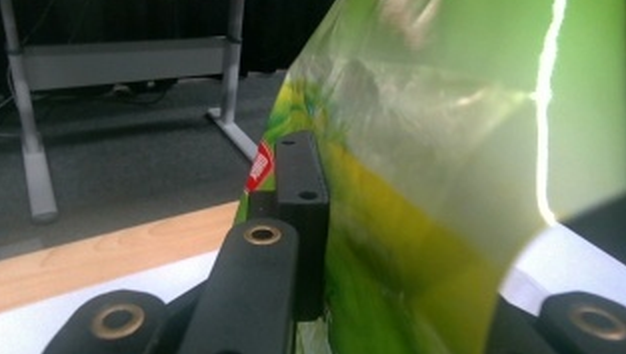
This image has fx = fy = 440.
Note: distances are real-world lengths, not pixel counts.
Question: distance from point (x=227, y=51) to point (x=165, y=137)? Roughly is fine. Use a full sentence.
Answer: Point (x=165, y=137) lies at a distance from point (x=227, y=51) of about 0.4 m.

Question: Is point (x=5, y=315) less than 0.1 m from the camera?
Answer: No

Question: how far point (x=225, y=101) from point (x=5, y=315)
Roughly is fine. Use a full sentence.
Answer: A straight line from point (x=225, y=101) to point (x=5, y=315) would be 1.6 m long.

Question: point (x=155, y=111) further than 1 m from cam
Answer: Yes

